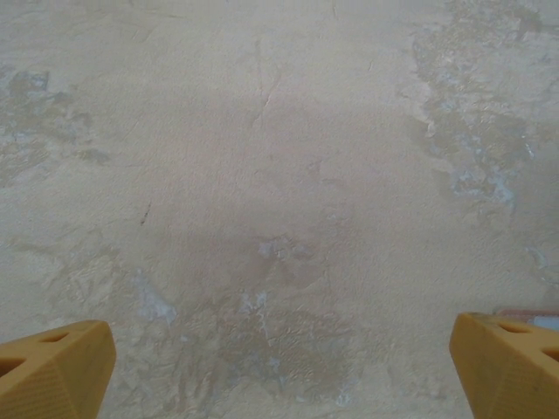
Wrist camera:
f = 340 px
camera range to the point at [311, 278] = 19.0 cm
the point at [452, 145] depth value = 23.2 cm
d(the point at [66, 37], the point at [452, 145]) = 28.9 cm
